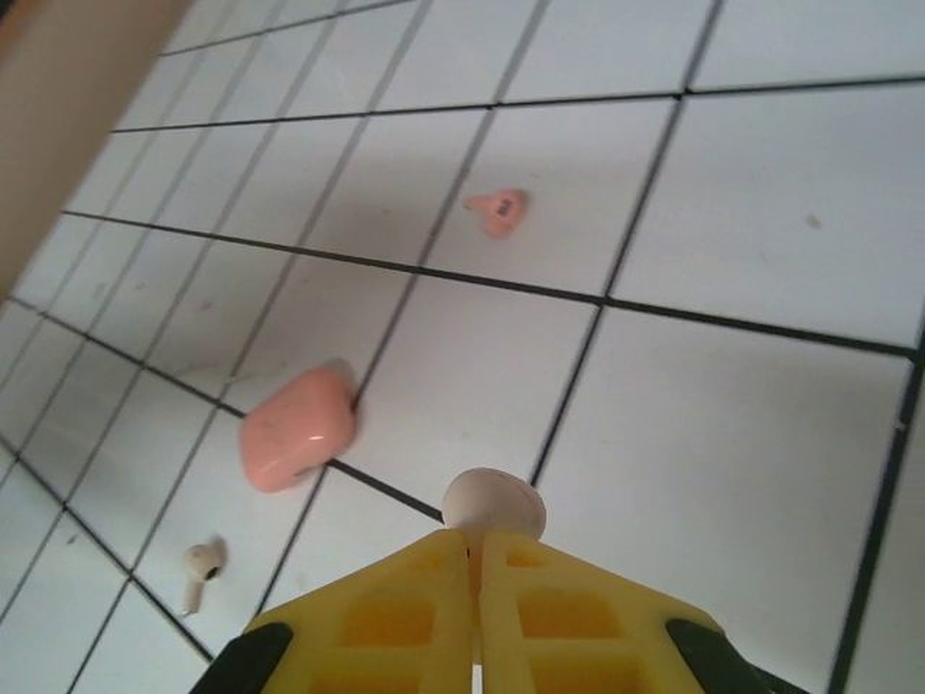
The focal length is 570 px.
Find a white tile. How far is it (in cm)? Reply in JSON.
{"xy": [785, 210], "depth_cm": 19.9}
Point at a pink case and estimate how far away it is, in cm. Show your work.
Position in the image: (304, 425)
Opposite edges: (245, 464), (350, 393)
Size in the image = √((350 - 245)² + (464 - 393)²) = 127 px
Physical size ≈ 5.8 cm
Depth = focal length × physical size / size in the image = 570 × 5.8 / 127 = 26.0 cm
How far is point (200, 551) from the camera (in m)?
0.27
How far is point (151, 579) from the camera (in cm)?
29.4
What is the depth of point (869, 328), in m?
0.17
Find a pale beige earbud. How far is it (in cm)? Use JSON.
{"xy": [204, 560], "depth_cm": 26.5}
